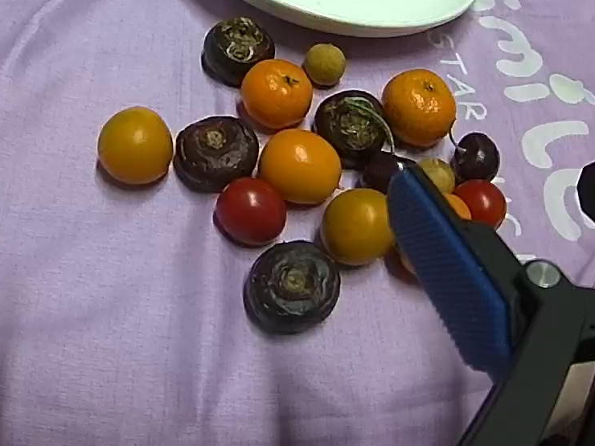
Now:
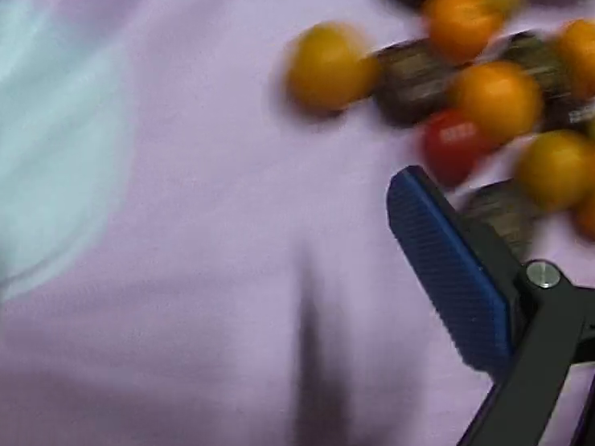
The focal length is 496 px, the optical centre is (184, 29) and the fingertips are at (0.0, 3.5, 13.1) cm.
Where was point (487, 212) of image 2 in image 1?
[278, 269]
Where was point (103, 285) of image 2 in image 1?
out of view
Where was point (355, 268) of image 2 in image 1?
[154, 317]
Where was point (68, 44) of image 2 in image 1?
out of view
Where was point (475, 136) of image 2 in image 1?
[268, 201]
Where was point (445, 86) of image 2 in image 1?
[251, 154]
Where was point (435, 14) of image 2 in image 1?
[247, 87]
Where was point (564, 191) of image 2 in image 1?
[366, 244]
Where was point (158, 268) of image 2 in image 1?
out of view
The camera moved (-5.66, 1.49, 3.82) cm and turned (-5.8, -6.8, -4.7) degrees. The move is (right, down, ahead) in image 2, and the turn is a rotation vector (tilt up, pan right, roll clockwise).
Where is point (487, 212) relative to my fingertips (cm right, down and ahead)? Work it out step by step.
Match in image 1: (278, 269)
Lens distortion: too large to triangulate
Depth by eye ≈ 14.1 cm
Right of the camera ≈ 10.6 cm
Down from the camera ≈ 6.4 cm
Offset = (right, down, depth) − fingertips = (10.6, 6.4, 14.1) − (0.0, 3.5, 13.1) = (10.6, 2.9, 1.0) cm
Between the fingers? no
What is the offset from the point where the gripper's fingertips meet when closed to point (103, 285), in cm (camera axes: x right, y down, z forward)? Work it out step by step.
Match in image 1: out of view, so can't triangulate
Depth by eye ≈ 14.3 cm
Right of the camera ≈ -2.6 cm
Down from the camera ≈ 8.3 cm
Offset = (right, down, depth) − fingertips = (-2.6, 8.3, 14.3) − (0.0, 3.5, 13.1) = (-2.6, 4.8, 1.2) cm
Between the fingers? no
